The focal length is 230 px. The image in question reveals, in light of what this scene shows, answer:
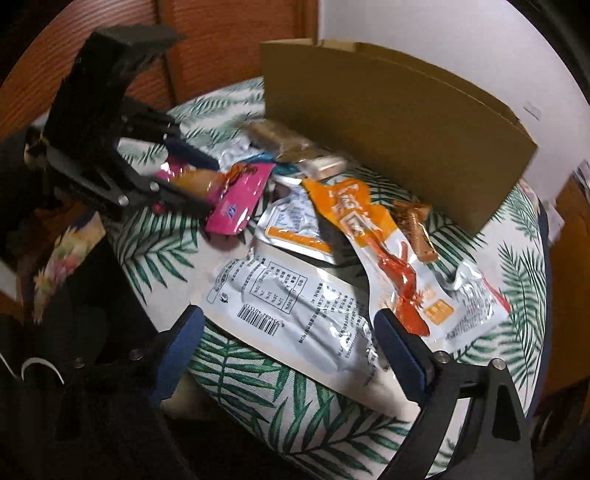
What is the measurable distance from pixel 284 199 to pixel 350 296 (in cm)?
9.0

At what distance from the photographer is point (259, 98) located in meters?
0.361

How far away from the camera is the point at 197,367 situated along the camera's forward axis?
12.1cm

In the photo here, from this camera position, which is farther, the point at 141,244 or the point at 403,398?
the point at 141,244

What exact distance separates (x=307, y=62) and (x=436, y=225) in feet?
0.683

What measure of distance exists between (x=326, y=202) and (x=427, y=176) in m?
0.107

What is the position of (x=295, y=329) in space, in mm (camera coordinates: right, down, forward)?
(4, 49, 126)

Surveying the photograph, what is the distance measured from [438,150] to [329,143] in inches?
5.04

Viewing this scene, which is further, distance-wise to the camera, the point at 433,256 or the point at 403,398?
the point at 433,256

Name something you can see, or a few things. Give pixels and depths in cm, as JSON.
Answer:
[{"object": "orange pack", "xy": [354, 222], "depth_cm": 16.7}, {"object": "white printed pack", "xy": [295, 295], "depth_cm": 13.1}, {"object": "small brown wrapped snack", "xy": [415, 225], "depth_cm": 16.1}]

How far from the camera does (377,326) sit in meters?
0.109

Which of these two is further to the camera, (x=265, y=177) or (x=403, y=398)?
(x=265, y=177)

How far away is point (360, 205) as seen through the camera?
0.178 metres

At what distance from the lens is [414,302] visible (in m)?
0.133

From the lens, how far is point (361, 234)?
0.161 m

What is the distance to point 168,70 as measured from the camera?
550 millimetres

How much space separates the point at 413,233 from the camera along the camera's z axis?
0.522 feet

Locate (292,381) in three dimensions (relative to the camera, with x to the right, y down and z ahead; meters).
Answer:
(0.003, 0.082, 0.119)
